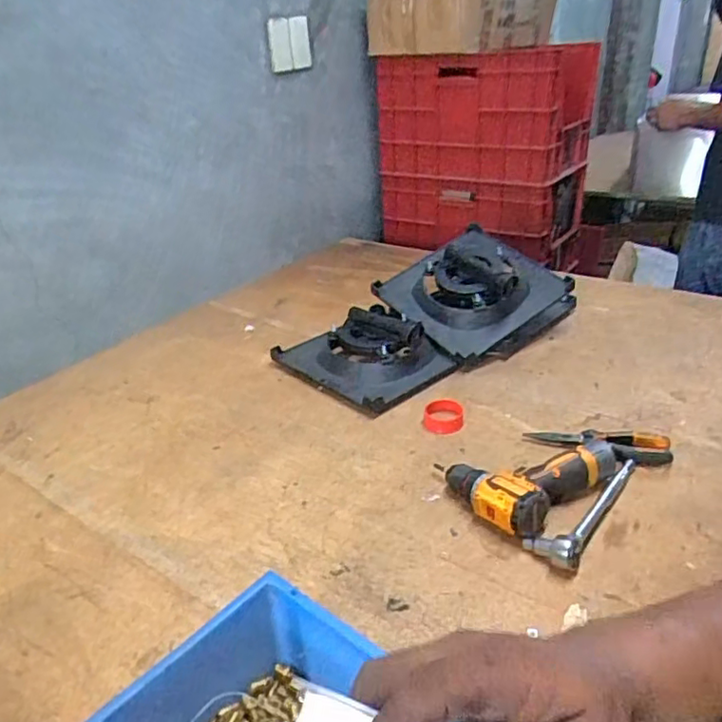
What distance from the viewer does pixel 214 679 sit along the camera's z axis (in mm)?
555

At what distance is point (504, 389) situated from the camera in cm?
109.9

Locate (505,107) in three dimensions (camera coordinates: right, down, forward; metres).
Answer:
(0.400, -0.698, 1.684)

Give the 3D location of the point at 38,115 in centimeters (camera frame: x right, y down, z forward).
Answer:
(-56.5, -43.0, 107.0)

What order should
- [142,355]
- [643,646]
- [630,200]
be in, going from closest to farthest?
1. [643,646]
2. [142,355]
3. [630,200]

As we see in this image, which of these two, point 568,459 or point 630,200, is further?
point 630,200

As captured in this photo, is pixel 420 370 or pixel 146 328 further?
pixel 146 328

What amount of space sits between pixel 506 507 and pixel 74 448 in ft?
2.29

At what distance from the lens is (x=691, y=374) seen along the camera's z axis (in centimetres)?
108.9

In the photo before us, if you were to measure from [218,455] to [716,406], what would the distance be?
0.81 metres

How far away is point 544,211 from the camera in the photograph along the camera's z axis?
5.817 feet

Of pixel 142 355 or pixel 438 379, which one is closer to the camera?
pixel 438 379

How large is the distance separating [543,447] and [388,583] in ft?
1.12

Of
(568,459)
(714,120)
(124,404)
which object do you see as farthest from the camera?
(714,120)

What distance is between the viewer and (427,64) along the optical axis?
1662 millimetres

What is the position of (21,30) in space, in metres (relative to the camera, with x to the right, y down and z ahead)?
(-0.562, -0.546, 1.010)

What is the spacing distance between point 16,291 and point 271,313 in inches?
20.97

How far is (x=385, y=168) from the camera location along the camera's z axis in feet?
6.26

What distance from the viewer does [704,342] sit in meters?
1.19

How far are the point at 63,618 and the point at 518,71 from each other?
159.5 cm

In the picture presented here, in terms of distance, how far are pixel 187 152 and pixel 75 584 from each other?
0.97m

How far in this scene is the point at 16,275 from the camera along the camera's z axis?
1.11 m

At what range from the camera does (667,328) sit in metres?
1.25
